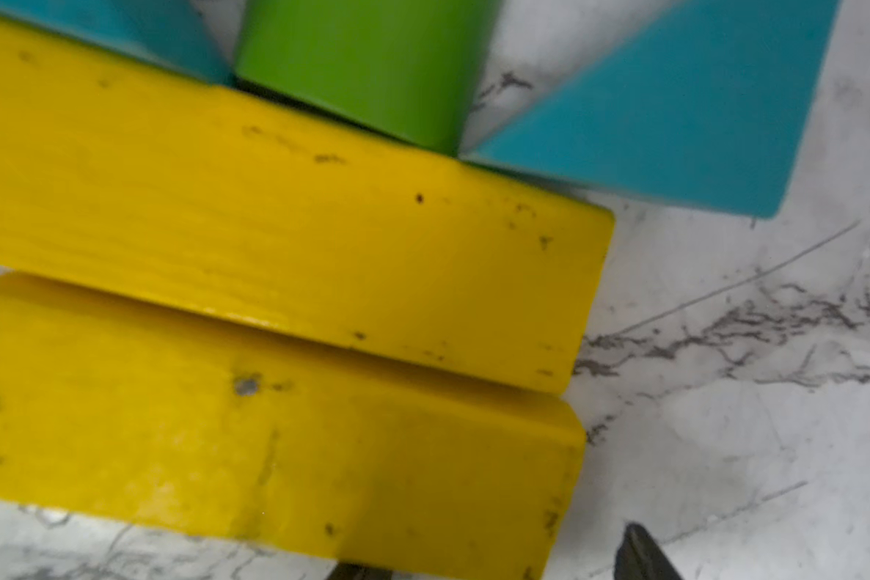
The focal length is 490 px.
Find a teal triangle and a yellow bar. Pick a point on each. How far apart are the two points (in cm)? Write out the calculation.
Teal triangle: pixel (677, 125), depth ~ 6.0 cm
Yellow bar: pixel (134, 180), depth ~ 6.5 cm
Difference in the image plane ~ 6.9 cm
Depth difference = 6.5 - 6.0 = 0.5 cm
Distance = sqrt(difference in the image plane**2 + depth difference**2) = sqrt(6.9**2 + 0.5**2) = 6.9 cm
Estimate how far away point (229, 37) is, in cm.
7.6
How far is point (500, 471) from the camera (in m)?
0.077
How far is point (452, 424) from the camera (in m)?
0.075
